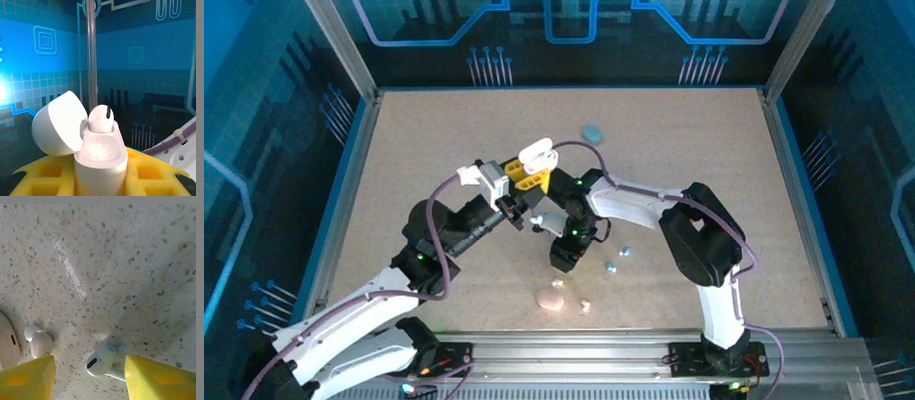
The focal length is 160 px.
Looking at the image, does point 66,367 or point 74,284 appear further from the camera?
point 66,367

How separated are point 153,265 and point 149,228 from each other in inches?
0.72

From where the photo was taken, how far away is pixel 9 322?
12.6 cm

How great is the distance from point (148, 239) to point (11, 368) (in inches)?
3.59

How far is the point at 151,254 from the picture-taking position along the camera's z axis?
0.09m

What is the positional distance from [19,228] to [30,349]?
9.4cm

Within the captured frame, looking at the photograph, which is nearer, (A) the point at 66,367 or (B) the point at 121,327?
(B) the point at 121,327

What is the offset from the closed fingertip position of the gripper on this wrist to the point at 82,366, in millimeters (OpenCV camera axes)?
(-7, 13, 28)

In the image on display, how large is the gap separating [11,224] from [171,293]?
10.9 cm

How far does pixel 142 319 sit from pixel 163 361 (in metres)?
0.03

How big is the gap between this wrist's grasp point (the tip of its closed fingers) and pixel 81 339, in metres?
0.02

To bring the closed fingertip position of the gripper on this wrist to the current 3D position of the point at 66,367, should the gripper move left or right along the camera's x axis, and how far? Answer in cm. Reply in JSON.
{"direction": "left", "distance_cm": 2.0}

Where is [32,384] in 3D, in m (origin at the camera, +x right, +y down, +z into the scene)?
(-0.025, 0.032, 0.059)

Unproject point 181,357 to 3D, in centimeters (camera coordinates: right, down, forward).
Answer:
(4.9, 3.3, 9.7)

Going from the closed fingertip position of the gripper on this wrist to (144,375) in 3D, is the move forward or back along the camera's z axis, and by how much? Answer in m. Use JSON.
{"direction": "back", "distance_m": 0.027}

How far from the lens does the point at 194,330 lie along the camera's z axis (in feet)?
0.30

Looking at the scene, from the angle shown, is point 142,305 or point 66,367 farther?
point 66,367

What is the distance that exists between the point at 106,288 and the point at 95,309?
0.02 metres

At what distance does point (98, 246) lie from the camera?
91 mm

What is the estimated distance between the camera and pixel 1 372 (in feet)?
0.22

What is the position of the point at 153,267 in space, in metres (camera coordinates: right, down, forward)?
(0.029, -0.018, 0.087)

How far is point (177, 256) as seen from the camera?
82mm

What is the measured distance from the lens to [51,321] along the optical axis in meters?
0.12

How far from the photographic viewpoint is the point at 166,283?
87 millimetres

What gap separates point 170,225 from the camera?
0.259ft
